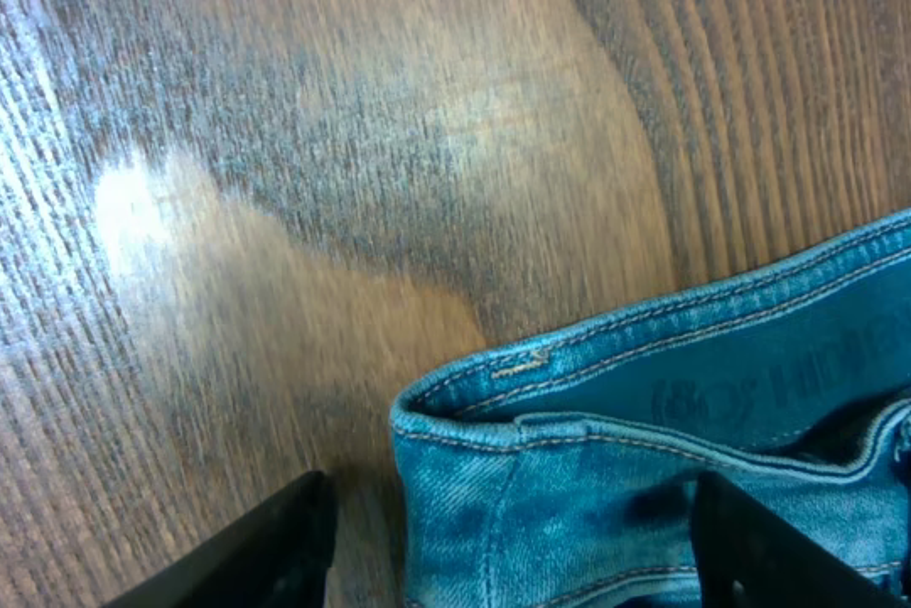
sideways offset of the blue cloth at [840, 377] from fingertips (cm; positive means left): -7.4
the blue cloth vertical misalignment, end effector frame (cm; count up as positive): 0.3
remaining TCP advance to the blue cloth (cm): 3.3
